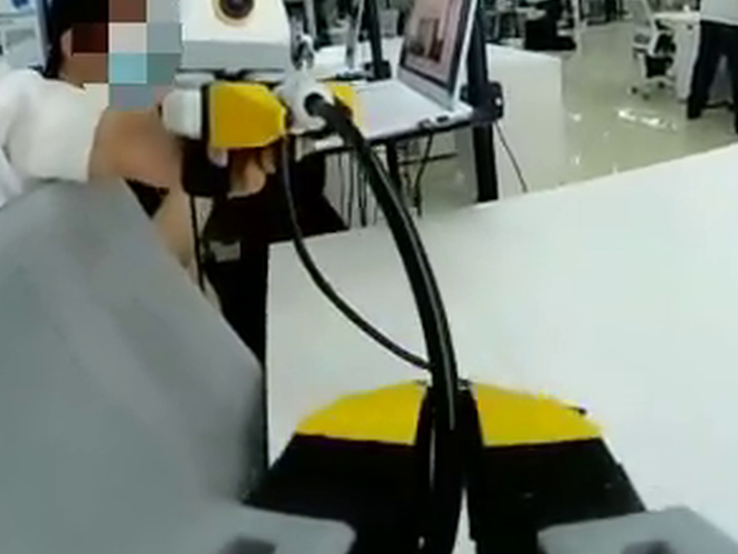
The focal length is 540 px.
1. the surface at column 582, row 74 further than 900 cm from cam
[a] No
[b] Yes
[a] No
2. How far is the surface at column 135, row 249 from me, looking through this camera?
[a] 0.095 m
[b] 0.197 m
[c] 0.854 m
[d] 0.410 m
[d] 0.410 m
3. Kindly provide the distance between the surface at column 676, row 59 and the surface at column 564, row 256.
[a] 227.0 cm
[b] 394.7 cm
[b] 394.7 cm
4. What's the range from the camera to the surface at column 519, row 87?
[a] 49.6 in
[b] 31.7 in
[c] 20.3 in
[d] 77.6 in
[d] 77.6 in
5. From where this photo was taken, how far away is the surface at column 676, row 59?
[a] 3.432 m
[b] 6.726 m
[a] 3.432 m
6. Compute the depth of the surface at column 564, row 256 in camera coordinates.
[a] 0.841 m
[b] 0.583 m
[b] 0.583 m
